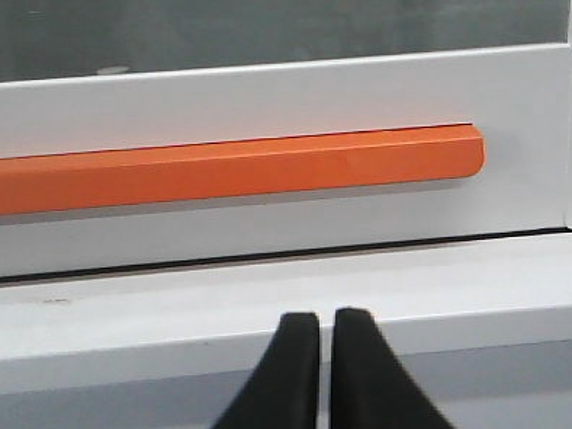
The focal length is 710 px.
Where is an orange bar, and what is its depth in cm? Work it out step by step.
Location: (173, 172)
Opposite edges: (169, 145), (173, 202)
Size in pixels = √((173 − 169)² + (202 − 145)²) = 57 px
Actual size ≈ 3.1 cm
Distance = focal length × actual size ÷ size in pixels = 710 × 3.1 ÷ 57 = 38.6 cm
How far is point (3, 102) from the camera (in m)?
0.35
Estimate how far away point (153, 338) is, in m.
0.34
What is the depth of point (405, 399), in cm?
8.8
